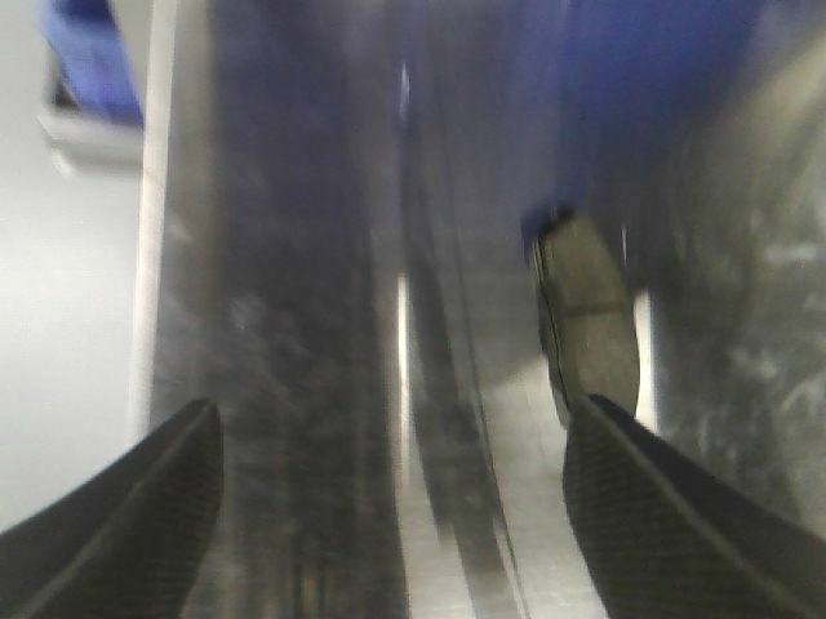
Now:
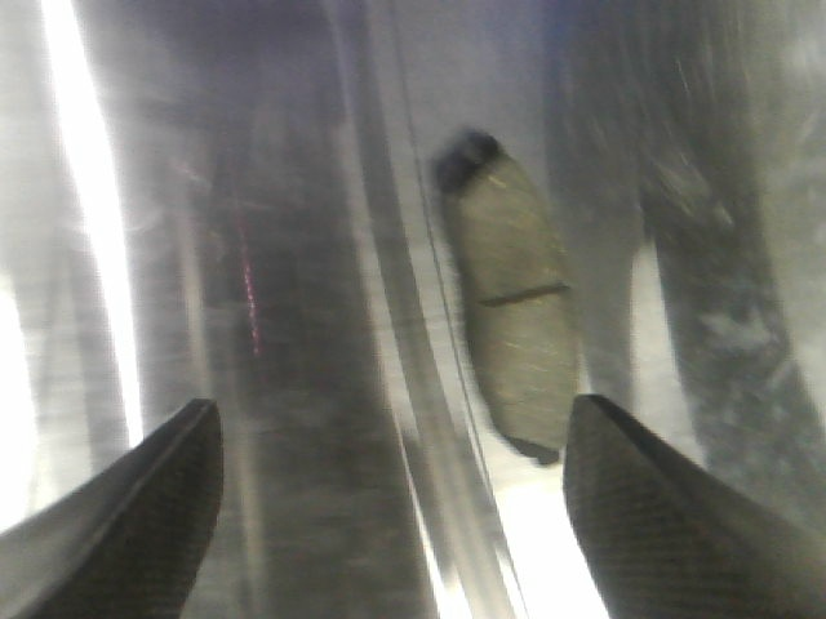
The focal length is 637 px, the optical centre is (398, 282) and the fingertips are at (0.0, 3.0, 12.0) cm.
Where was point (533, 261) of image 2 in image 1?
[603, 286]
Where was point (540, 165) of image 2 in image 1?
[602, 227]
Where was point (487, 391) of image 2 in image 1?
[569, 374]
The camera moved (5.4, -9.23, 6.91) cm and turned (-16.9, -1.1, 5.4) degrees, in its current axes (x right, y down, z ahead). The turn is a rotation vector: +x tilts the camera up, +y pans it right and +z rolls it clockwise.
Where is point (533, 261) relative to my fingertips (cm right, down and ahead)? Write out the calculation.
Same point in image 1: (603, 286)
Lens distortion: small
With the camera's turn undone = (603, 286) rotated by (16.9, 1.1, -5.4) degrees = (617, 71)
Disparity in y = 71 - 261 = -190 px
Pixels from centre = 71 - 282 = -211 px
Depth = (focal length × move down - pixels from centre × move ahead) / disparity = (637 × (-9.23) - (-211) × 6.91) / (-190) = (-5879.51 - (-1458.01)) / (-190) = -4421.5 / (-190) = 23.3 cm
Right of the camera = (x - centre x) × depth / focal length = (533 - 398) × 23.3 / 637 = 4.9 cm
Down from the camera = (y - centre y) × depth / focal length = (261 - 282) × 23.3 / 637 = -0.8 cm
From the fingertips = (right, down, depth) - fingertips = (4.9, -0.8, 23.3) - (0.0, 3.0, 12.0) = (4.9, -3.8, 11.3) cm
Would closing now pinch that exact spot? no
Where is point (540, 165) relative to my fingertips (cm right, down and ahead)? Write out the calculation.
Same point in image 1: (602, 227)
Lens distortion: small
With the camera's turn undone = (602, 227) rotated by (16.9, 1.1, -5.4) degrees = (616, 4)
Disparity in y = 4 - 165 = -161 px
Pixels from centre = 4 - 282 = -278 px
Depth = (focal length × move down - pixels from centre × move ahead) / disparity = (637 × (-9.23) - (-278) × 6.91) / (-161) = (-5879.51 - (-1920.98)) / (-161) = -3958.53 / (-161) = 24.6 cm
Right of the camera = (x - centre x) × depth / focal length = (540 - 398) × 24.6 / 637 = 5.5 cm
Down from the camera = (y - centre y) × depth / focal length = (165 - 282) × 24.6 / 637 = -4.5 cm
From the fingertips = (right, down, depth) - fingertips = (5.5, -4.5, 24.6) - (0.0, 3.0, 12.0) = (5.5, -7.5, 12.6) cm
Would closing now pinch that exact spot? no
